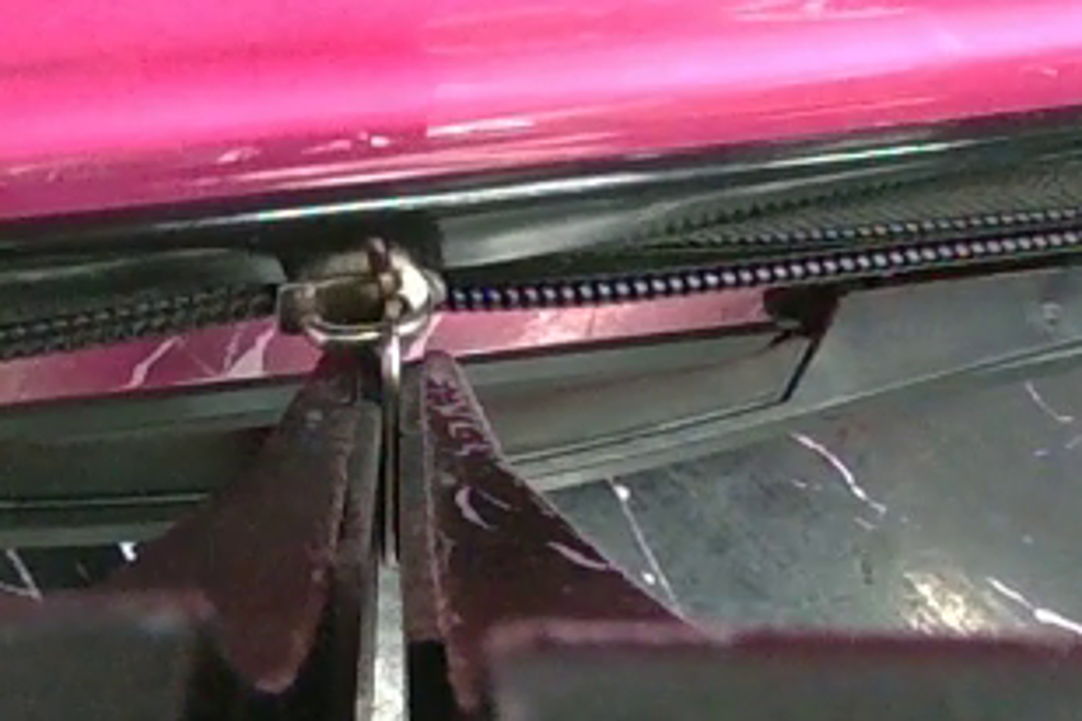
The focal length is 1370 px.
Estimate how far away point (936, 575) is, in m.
0.246
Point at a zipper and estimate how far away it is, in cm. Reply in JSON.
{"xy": [372, 299], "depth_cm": 11.9}
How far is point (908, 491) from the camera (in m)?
0.251
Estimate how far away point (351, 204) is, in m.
0.116
